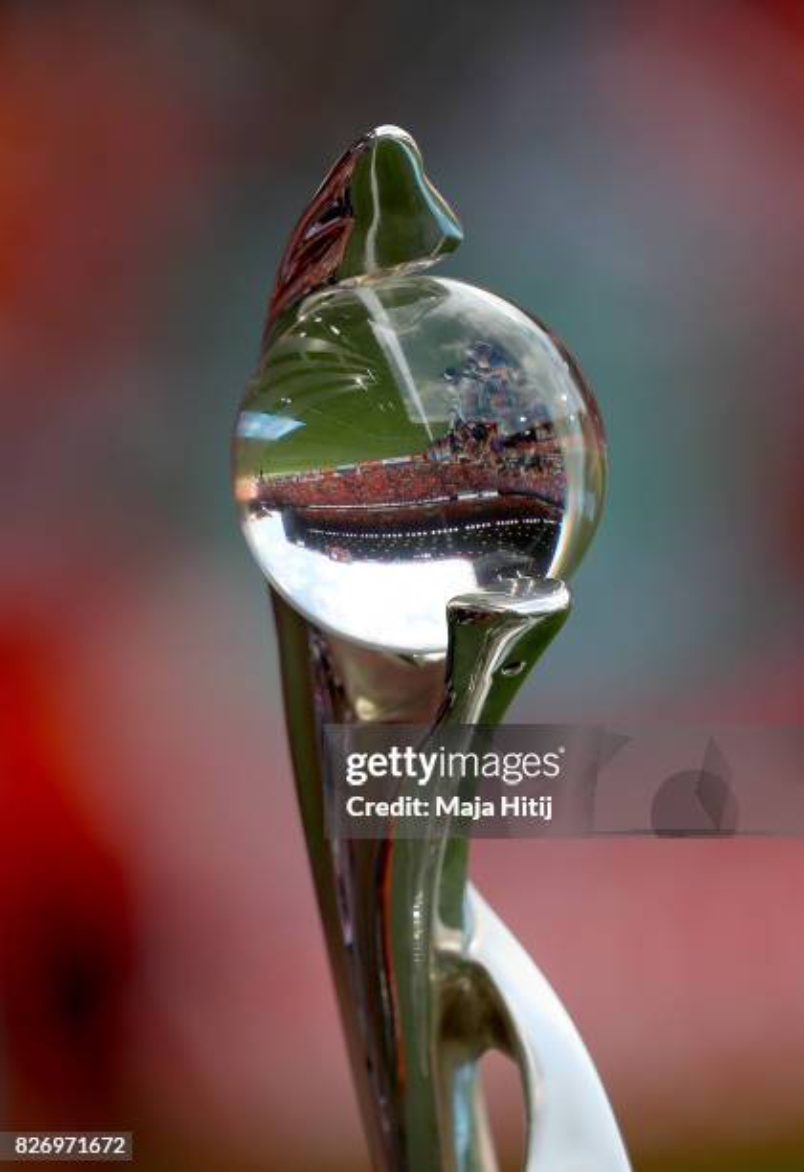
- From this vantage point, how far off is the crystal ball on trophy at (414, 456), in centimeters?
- Around 61.0 cm.
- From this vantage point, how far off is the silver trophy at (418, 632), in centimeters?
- Around 63.4 cm.
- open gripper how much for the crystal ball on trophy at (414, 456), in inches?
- Around 3.9 in.
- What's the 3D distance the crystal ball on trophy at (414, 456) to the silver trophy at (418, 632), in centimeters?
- Around 5.2 cm.
